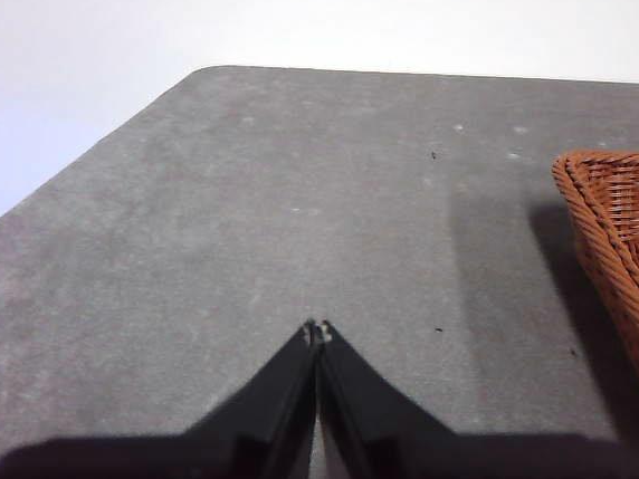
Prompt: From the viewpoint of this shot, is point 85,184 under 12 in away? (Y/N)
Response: N

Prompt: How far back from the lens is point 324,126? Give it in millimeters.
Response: 567 mm

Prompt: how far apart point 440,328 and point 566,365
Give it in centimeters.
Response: 6.9 cm

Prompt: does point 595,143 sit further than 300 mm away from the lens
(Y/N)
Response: Y

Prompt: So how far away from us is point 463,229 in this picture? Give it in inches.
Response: 15.5 in

